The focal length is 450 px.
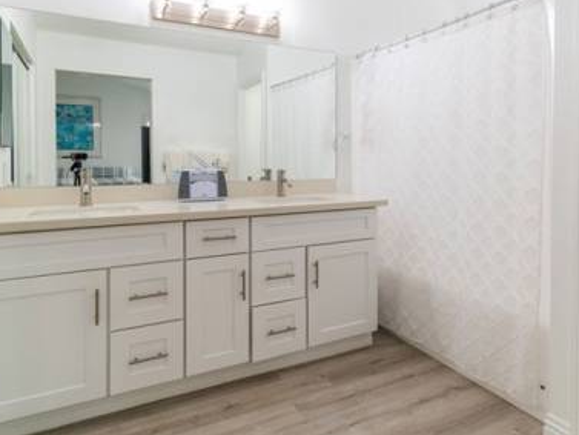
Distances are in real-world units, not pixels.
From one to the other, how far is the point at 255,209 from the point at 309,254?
40cm

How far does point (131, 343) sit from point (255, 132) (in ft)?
4.49

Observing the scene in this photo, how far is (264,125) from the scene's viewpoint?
2774mm

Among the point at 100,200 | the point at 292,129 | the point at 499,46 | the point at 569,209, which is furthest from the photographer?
the point at 292,129

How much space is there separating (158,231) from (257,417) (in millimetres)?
897

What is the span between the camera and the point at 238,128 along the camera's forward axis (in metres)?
2.69

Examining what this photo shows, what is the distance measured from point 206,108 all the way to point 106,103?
20.8 inches

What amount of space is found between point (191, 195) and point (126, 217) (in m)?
0.67

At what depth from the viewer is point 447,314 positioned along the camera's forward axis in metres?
2.43

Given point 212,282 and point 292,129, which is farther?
point 292,129

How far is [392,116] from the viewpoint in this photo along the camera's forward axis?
2.73 m

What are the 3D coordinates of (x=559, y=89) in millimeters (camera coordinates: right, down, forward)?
(1034, -492, 1601)

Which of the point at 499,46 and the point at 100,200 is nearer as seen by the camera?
the point at 499,46

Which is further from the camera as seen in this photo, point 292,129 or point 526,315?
point 292,129

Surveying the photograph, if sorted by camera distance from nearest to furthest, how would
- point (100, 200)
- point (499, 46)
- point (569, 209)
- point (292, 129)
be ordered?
point (569, 209), point (499, 46), point (100, 200), point (292, 129)

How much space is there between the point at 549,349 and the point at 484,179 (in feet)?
2.59

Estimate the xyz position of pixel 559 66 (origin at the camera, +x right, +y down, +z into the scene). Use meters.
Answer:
(1.04, -0.58, 1.60)

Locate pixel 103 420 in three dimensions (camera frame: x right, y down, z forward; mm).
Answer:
(-766, 828, 2055)

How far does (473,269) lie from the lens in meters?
2.26

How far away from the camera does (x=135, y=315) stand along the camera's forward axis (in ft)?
6.52

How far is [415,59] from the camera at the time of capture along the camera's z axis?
8.20 feet

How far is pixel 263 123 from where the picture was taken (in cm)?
277

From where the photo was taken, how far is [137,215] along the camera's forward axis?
1.91 m
